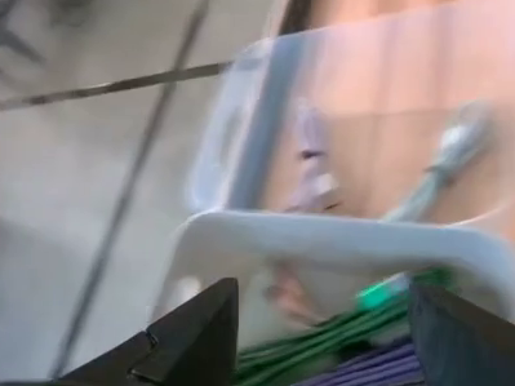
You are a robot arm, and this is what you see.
Sideways distance, fingertips to the white bin at (343, 244)? A rough figure will do.
Roughly 2 centimetres to the right for the white bin at (343, 244).

How much reach is still needed along the approach axis to get level with the white bin at (343, 244)? A rough figure will do.
Something like 13 centimetres.

